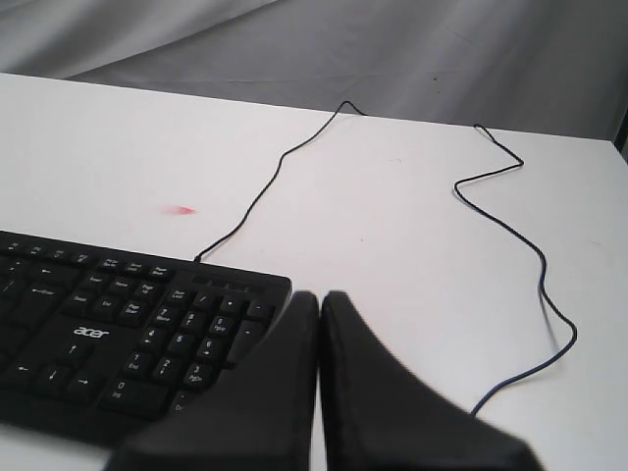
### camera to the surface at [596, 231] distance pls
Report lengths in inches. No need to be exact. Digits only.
18

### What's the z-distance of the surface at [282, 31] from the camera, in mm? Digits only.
1173

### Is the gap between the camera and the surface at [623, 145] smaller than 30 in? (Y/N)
N

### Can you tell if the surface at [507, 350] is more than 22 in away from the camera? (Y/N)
N

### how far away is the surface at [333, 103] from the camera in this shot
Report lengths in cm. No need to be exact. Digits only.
126

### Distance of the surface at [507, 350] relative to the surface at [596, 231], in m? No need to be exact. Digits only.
0.20

